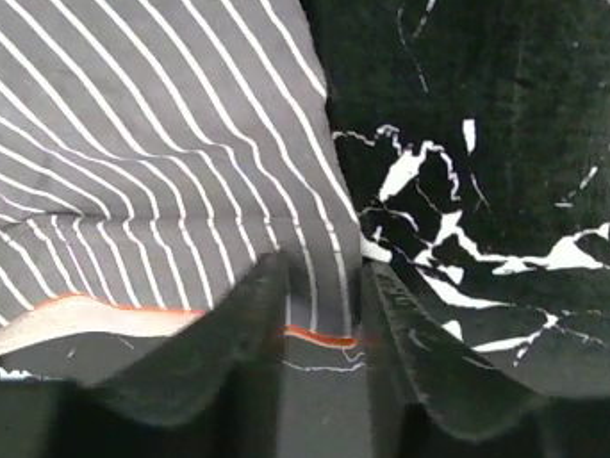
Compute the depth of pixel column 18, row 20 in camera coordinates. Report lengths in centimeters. Looks like 15.5 centimeters.
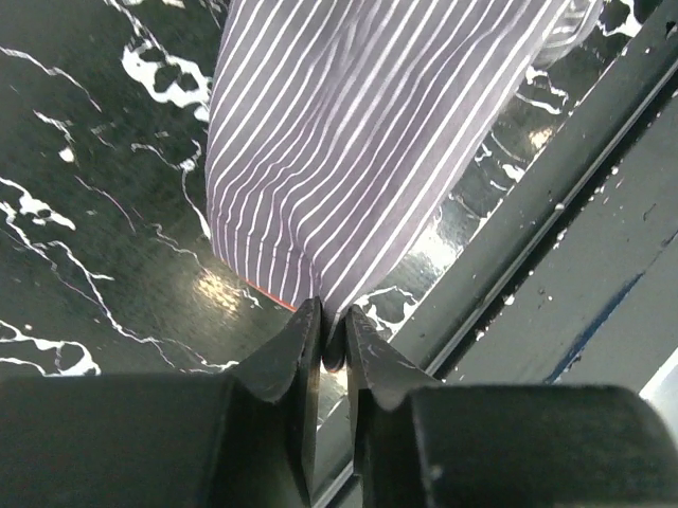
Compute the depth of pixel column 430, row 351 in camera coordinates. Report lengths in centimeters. Looks like 25.4 centimeters.
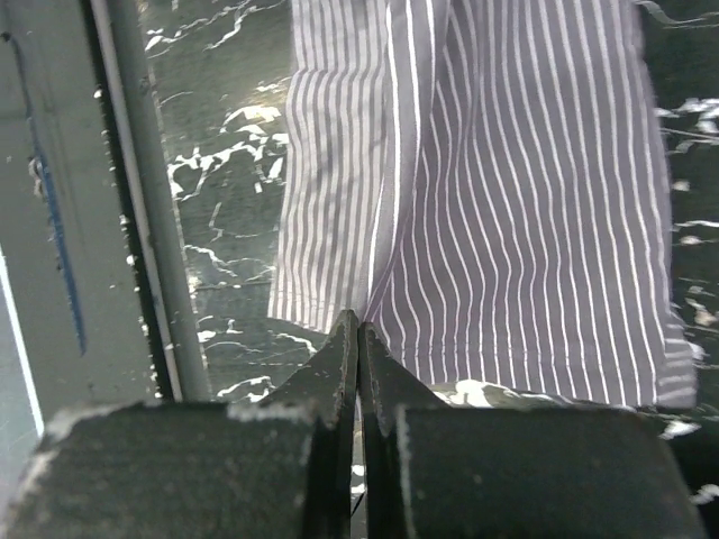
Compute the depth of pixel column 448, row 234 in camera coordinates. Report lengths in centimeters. Looks like 22.4 centimeters.
